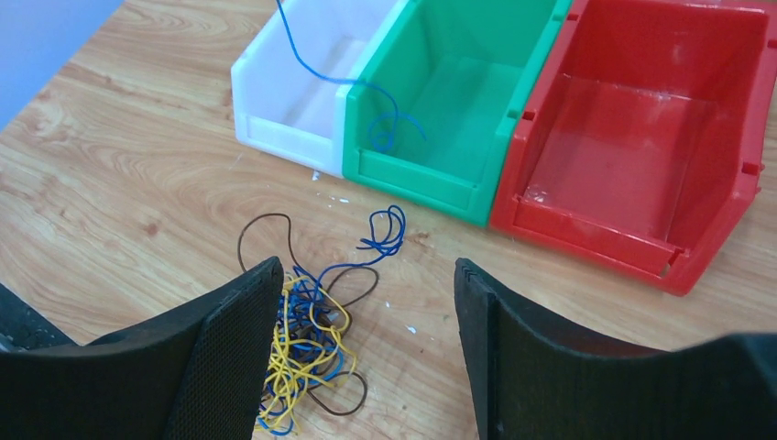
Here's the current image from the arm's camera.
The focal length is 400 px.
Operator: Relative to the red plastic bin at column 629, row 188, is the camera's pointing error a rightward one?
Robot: no
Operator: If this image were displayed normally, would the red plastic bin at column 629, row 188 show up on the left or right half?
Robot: right
